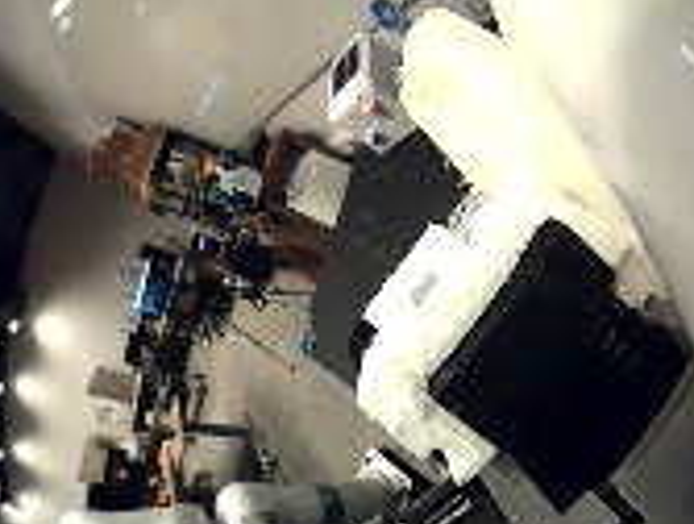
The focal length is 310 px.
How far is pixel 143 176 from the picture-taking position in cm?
189.9

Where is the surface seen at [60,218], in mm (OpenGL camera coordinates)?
(-5154, 726, -4271)

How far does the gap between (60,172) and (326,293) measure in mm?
6498

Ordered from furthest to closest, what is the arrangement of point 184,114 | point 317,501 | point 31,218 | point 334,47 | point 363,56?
point 31,218 > point 184,114 > point 334,47 > point 363,56 > point 317,501

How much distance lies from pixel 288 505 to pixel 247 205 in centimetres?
143.0

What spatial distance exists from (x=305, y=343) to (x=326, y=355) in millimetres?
118

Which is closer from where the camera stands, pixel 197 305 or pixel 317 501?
pixel 317 501

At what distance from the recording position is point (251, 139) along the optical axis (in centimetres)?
185.9

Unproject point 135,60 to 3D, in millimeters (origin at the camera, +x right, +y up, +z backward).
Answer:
(-1010, 976, -1133)

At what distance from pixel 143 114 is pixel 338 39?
170.8 centimetres

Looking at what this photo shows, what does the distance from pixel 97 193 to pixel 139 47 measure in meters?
5.10

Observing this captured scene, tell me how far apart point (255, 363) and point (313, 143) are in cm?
220.8

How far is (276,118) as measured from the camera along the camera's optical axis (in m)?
1.50

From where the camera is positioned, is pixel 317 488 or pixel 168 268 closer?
pixel 317 488

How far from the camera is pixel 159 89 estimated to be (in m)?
1.41

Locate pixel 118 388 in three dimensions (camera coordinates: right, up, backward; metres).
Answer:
(-3.877, -2.276, -4.404)

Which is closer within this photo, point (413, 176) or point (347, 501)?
point (347, 501)

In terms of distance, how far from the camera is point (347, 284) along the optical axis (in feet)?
2.51

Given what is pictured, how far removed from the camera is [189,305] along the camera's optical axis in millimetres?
4446

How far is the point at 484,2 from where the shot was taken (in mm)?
434

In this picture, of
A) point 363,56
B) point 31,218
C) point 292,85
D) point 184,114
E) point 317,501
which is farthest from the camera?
point 31,218

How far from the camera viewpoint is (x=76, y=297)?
14.309ft

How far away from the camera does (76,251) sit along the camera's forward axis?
440.2 cm
